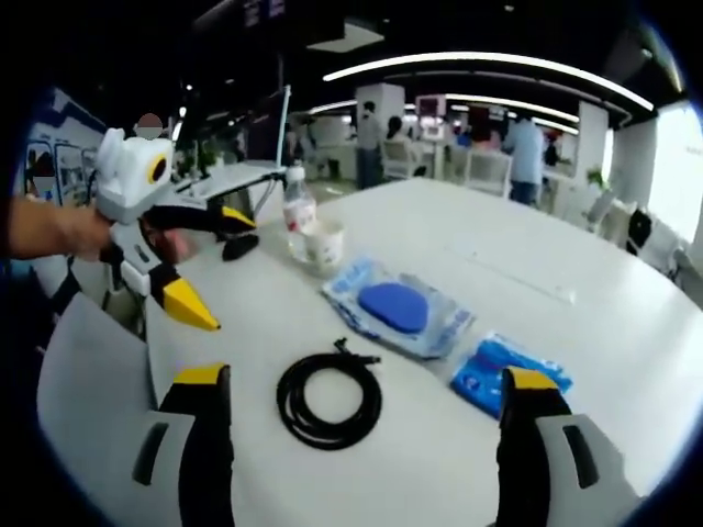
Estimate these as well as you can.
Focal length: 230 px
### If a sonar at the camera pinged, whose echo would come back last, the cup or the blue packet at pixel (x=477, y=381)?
the cup

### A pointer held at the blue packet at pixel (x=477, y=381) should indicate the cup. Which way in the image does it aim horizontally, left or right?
left

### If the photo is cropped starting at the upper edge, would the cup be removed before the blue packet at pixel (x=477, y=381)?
yes

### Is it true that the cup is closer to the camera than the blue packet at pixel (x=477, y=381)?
no

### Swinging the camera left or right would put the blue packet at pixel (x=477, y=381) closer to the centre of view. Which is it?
right

